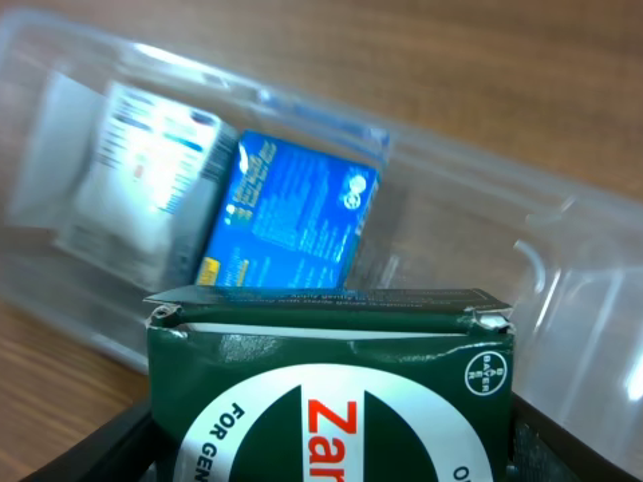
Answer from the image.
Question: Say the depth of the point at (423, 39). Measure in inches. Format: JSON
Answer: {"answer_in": 10.4}

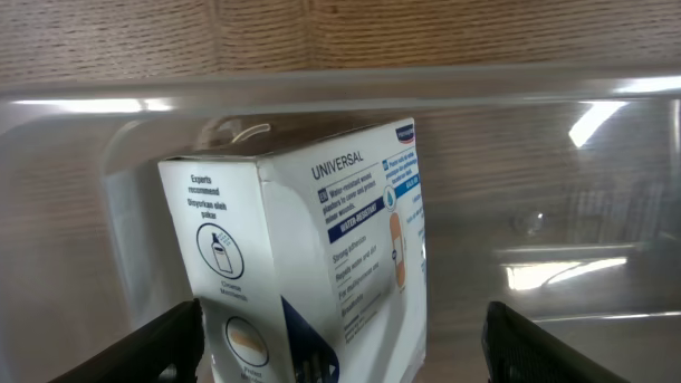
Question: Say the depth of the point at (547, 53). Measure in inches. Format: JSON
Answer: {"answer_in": 5.8}

